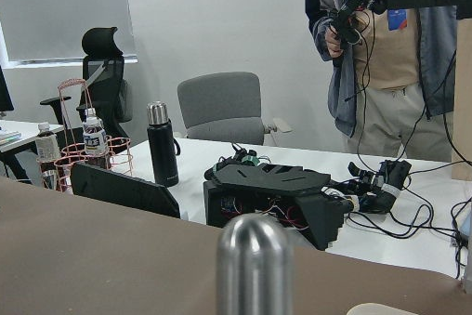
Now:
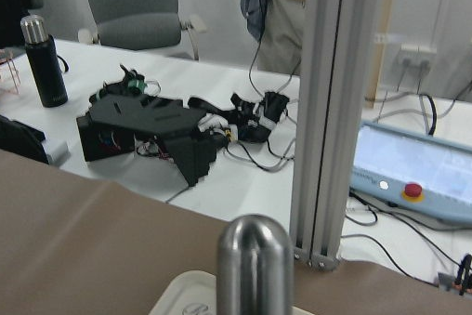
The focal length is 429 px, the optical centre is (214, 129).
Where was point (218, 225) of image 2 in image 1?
[378, 267]
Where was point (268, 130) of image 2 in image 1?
[393, 197]
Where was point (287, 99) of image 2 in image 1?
[409, 166]
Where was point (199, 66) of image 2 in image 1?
[300, 150]
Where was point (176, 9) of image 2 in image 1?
[259, 114]
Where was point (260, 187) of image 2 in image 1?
[395, 251]
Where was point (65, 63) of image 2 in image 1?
[178, 147]
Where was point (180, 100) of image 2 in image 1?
[300, 167]
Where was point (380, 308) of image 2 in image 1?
out of view
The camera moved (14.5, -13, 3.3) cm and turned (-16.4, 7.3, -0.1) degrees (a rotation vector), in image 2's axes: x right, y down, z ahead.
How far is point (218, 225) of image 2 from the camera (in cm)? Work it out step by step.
In image 1: (378, 267)
Lens distortion: small
Without the rotation = (378, 267) rotated by (16.4, -7.3, 0.1) degrees = (312, 137)
Disparity in x = 312 − 218 = 94 px
Pixels from centre = 312 − 214 = 98 px
Depth = (focal length × move right − pixels from centre × move ahead) ÷ disparity = (429 × 14.5 − 98 × 3.3) ÷ 94 = (6220.5 − 323.4) ÷ 94 = 5897.1 ÷ 94 = 62.7 cm
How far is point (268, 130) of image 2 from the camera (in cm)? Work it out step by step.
In image 1: (393, 197)
Lens distortion: small
Without the rotation = (393, 197) rotated by (16.4, -7.3, 0.1) degrees = (331, 73)
Disparity in x = 331 − 268 = 63 px
Pixels from centre = 331 − 214 = 117 px
Depth = (focal length × move right − pixels from centre × move ahead) ÷ disparity = (429 × 14.5 − 117 × 3.3) ÷ 63 = (6220.5 − 386.1) ÷ 63 = 5834.4 ÷ 63 = 92.6 cm
